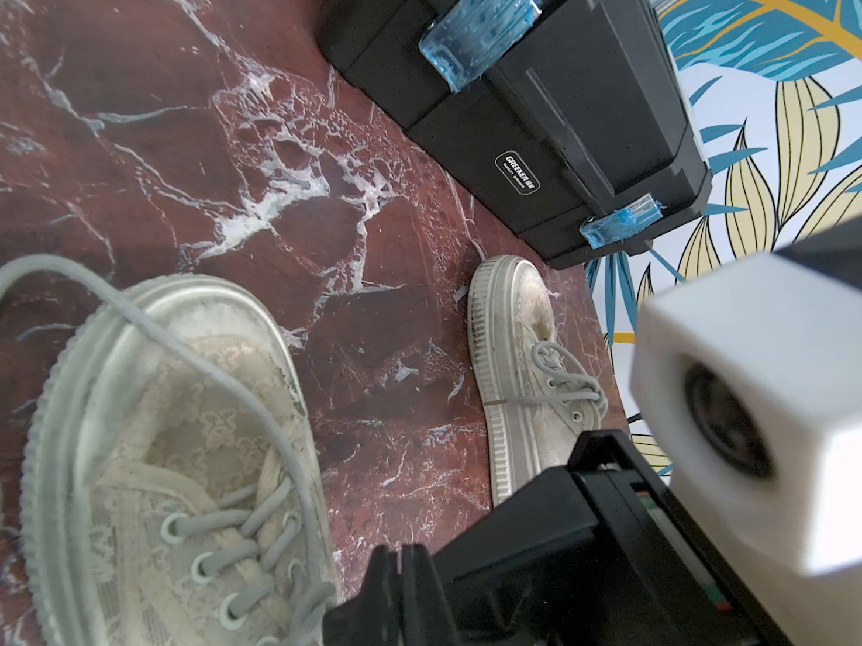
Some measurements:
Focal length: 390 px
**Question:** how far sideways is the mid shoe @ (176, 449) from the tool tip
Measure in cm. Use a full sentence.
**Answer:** Compared with the fingertips, the mid shoe @ (176, 449) sits off to the side by 8.0 centimetres left.

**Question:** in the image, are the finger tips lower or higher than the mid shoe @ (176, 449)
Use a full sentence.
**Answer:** The finger tips are lower in the image.

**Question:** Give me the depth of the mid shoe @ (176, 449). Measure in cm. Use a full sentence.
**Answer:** From the look of it, the mid shoe @ (176, 449) is 14.2 centimetres from the camera.

